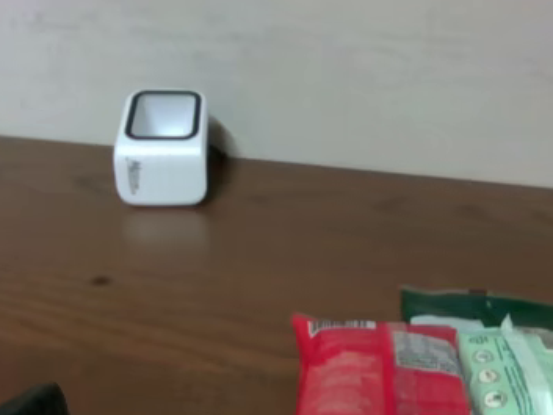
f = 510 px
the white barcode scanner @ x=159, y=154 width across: 87 millimeters
